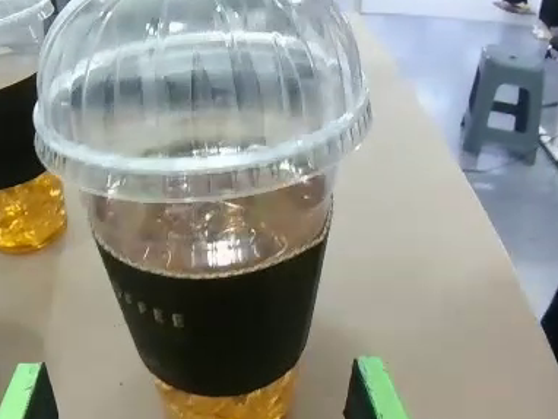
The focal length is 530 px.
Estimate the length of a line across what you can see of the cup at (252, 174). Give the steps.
Physical size ≈ 7.9 cm
Endpoints: (100, 250), (368, 118)
Size in the image = √((368 - 100)² + (250 - 118)²) = 299 px
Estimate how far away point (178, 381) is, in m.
0.172
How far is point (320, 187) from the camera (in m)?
0.129
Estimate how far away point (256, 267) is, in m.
0.134
